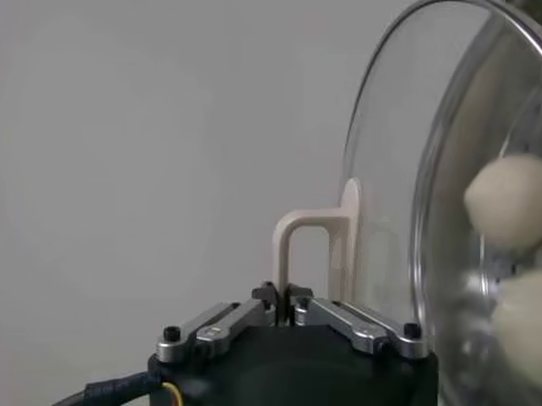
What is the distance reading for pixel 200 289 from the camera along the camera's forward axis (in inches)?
22.83

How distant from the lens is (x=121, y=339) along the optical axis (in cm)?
59.3

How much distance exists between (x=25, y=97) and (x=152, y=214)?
0.853 feet

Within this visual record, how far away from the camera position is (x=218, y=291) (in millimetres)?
580

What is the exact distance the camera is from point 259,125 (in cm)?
54.7

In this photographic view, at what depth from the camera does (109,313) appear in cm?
58.7

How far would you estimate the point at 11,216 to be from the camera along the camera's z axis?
56.2 cm

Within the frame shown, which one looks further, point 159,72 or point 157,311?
point 157,311

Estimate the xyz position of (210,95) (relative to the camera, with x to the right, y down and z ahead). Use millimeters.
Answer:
(-91, -161, 541)

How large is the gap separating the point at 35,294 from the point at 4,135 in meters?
0.258

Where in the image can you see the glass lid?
[391, 166]

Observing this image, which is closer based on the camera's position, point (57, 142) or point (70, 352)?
point (57, 142)

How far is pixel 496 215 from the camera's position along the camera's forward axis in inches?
11.63

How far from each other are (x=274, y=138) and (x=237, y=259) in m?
0.197

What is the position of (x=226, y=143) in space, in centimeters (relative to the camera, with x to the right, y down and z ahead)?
(-6.7, -8.9, 55.1)

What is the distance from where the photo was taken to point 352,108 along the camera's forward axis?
53.7cm

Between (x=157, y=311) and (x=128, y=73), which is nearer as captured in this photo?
(x=128, y=73)

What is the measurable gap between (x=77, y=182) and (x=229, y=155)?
242mm
